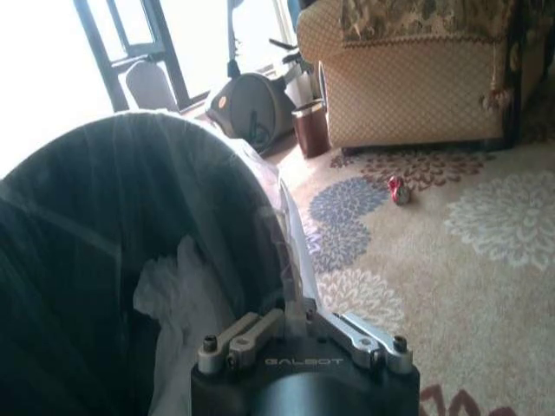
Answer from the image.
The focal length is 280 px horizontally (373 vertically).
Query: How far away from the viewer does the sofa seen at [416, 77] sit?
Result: 1237 millimetres
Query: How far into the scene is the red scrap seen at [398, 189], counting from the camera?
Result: 1064 millimetres
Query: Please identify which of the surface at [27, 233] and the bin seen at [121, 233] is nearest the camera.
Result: the surface at [27, 233]
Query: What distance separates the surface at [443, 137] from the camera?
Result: 1214 millimetres
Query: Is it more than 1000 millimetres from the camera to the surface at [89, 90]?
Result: yes
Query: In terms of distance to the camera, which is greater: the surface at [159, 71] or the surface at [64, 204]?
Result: the surface at [159, 71]
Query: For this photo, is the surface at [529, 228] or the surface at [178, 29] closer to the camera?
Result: the surface at [529, 228]
